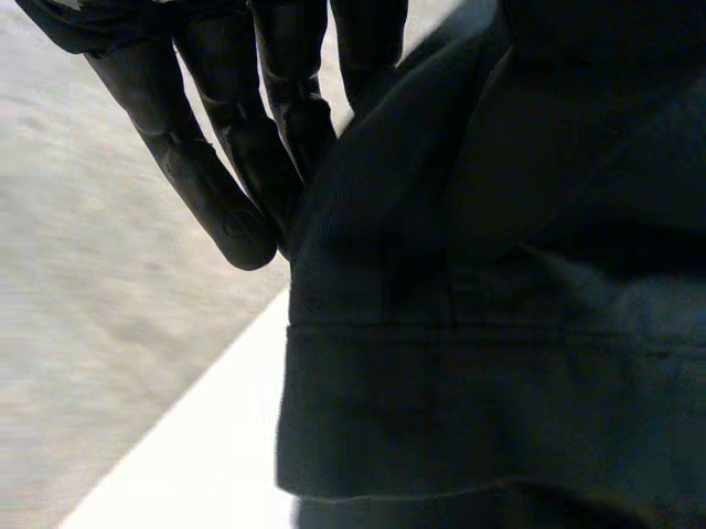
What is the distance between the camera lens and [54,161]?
472mm

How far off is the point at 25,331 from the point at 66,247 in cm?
9.6

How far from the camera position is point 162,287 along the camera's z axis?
536 millimetres

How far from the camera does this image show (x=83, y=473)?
0.470 metres

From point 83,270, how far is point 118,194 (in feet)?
0.323

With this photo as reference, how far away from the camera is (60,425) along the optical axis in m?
0.460

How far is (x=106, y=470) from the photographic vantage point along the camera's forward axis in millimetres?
483

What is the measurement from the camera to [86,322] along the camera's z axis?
480 mm

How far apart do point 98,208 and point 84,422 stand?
0.241 meters

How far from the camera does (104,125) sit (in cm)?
50.8

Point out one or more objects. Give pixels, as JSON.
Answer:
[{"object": "garment", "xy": [496, 330]}]

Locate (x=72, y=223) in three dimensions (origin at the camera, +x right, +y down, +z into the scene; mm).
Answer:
(-314, -50, 478)

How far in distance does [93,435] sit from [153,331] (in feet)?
0.423

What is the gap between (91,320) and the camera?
484mm

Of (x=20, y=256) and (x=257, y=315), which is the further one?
(x=257, y=315)

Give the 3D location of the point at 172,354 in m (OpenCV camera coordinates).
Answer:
(-0.226, 0.108, 0.538)
